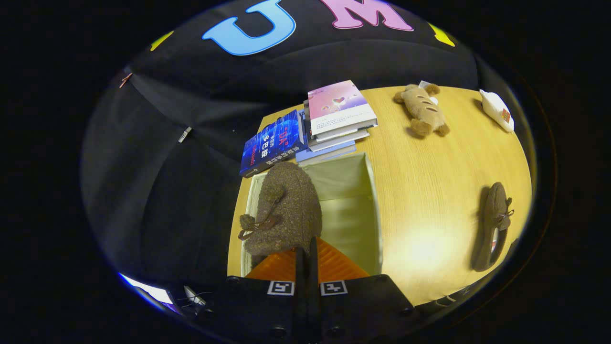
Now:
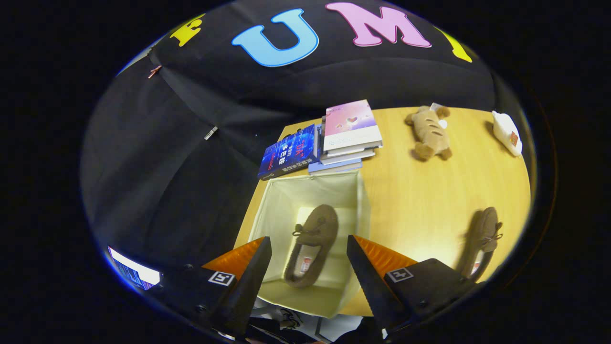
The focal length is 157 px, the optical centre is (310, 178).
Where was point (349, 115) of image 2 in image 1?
[334, 96]
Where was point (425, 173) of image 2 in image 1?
[425, 151]
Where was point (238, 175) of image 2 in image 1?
[219, 176]
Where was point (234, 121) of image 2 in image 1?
[208, 118]
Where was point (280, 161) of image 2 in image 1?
[263, 154]
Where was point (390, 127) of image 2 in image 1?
[379, 106]
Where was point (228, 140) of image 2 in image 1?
[204, 140]
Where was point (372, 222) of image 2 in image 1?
[380, 209]
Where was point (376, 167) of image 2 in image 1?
[373, 149]
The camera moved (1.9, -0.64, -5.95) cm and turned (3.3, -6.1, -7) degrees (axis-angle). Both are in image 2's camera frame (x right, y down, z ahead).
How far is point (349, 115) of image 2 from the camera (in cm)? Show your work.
In image 1: (334, 96)
Lens distortion: too large to triangulate
Depth by eye ≈ 47.3 cm
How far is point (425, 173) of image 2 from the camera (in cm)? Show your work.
In image 1: (425, 151)
Lens distortion: too large to triangulate
Depth by eye ≈ 34.8 cm
